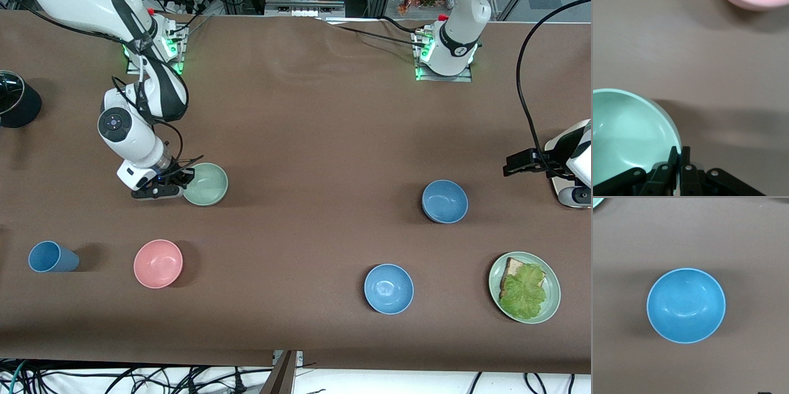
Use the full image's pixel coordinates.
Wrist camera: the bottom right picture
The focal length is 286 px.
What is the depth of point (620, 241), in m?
0.499
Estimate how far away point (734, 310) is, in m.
0.548
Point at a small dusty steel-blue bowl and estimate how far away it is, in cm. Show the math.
Location: (685, 306)
Edge pixels: (647, 305), (726, 305)
Size in the image = 726 - 647 = 79 px
Actual size ≈ 13.6 cm
Depth = focal length * actual size / size in the image = 286 * 13.6 / 79 = 49.2 cm
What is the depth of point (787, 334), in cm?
56.9
